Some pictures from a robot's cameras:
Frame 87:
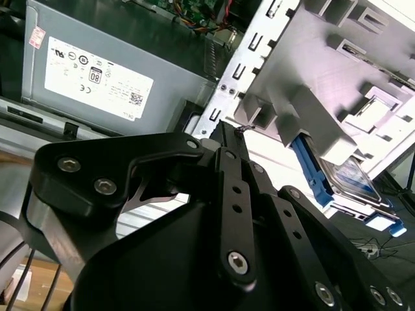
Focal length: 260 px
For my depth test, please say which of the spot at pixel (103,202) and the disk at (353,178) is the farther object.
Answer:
the disk at (353,178)
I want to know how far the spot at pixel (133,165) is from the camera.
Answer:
8.7 centimetres
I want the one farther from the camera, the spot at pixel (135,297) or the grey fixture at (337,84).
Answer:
the grey fixture at (337,84)
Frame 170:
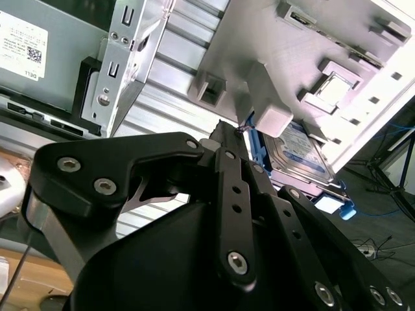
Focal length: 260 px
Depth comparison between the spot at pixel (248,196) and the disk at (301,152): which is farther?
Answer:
the disk at (301,152)
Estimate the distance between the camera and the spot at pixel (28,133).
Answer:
41.6 centimetres
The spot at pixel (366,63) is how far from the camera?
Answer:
31.0 centimetres
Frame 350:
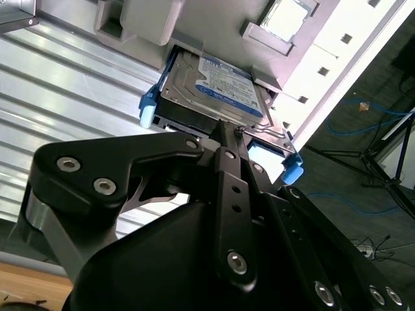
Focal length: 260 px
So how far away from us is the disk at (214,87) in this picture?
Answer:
20.4 centimetres
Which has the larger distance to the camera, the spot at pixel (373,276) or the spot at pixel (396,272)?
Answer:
the spot at pixel (396,272)
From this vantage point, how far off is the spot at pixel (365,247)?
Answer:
170.9 centimetres
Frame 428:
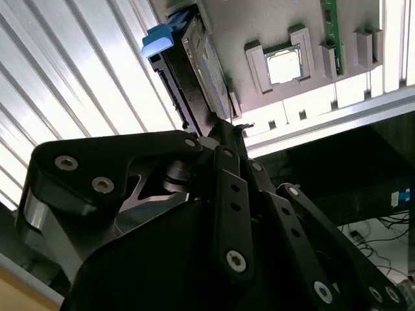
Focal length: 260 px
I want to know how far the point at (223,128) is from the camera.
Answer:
14.9 centimetres
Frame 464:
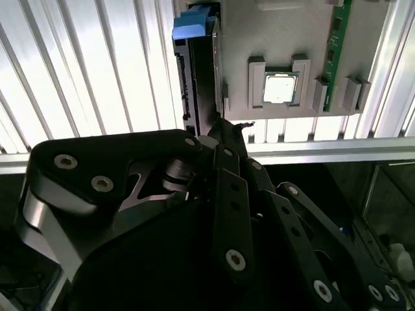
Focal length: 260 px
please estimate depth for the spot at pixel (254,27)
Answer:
26.3 centimetres
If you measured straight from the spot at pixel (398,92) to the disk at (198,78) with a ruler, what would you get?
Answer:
28.2 centimetres
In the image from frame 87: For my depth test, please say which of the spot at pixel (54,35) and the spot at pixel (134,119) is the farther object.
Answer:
the spot at pixel (134,119)
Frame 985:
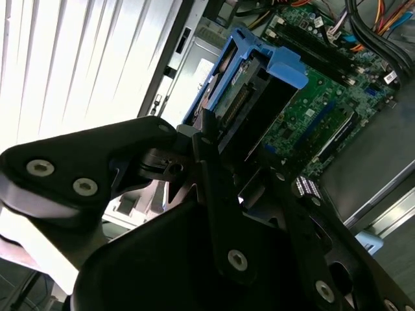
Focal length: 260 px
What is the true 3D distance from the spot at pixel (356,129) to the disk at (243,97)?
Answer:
41.7 centimetres
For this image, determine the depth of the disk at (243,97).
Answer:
13.0 centimetres
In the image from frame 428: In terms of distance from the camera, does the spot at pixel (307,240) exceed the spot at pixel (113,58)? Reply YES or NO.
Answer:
NO
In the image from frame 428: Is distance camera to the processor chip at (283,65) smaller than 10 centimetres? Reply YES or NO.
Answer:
NO
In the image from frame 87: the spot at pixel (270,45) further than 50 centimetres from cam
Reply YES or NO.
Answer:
NO
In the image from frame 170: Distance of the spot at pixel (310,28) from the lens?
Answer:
29.9 centimetres
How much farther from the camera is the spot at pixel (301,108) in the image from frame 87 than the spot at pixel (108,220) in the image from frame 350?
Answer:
26.7 centimetres
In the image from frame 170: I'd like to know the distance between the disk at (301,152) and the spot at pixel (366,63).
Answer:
13.7 centimetres
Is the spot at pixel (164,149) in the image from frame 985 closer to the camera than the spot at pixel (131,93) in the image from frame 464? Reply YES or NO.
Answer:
YES
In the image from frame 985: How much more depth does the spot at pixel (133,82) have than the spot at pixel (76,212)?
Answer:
39.3 centimetres
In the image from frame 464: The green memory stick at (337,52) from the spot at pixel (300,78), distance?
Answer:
4.4 centimetres
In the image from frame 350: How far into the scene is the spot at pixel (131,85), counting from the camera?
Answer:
31.5 centimetres
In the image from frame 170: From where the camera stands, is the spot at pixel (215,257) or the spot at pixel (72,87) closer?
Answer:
the spot at pixel (215,257)
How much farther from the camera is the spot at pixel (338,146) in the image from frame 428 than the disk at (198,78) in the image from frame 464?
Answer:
104.0 centimetres
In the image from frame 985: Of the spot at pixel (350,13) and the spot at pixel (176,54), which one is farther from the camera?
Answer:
the spot at pixel (350,13)
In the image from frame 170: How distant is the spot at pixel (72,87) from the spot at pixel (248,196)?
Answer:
17.7 centimetres
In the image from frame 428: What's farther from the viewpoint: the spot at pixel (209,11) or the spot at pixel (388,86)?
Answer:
the spot at pixel (388,86)
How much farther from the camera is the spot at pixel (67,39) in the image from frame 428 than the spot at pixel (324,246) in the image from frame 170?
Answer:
18.0 centimetres
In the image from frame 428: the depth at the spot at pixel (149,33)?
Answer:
13.4 centimetres
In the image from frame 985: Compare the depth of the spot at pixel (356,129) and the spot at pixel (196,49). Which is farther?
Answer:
the spot at pixel (356,129)
